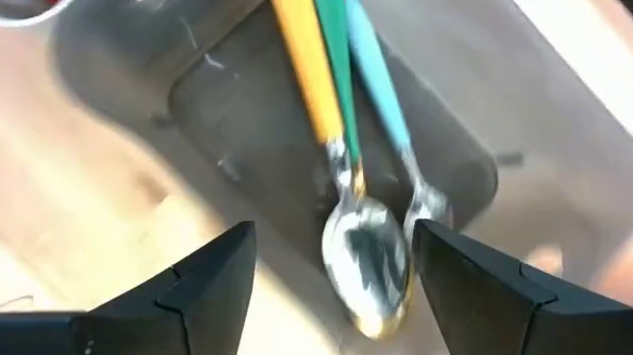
**Quick check: how far is the surface at (351, 154) from the grey bin near (506, 117) (inches)? Reply in plain English.**
The real-world distance between the surface at (351, 154) and the grey bin near (506, 117) is approximately 4.0 inches.

**need distance the surface at (531, 55) to the spoons near (360, 241)
Measure in inches. Reply in plain English.**
The segment joining the surface at (531, 55) and the spoons near (360, 241) has a length of 6.0 inches.

**distance camera the surface at (621, 14)
Measure in inches. Reply in plain English.**
The surface at (621, 14) sits 8.4 inches from the camera.

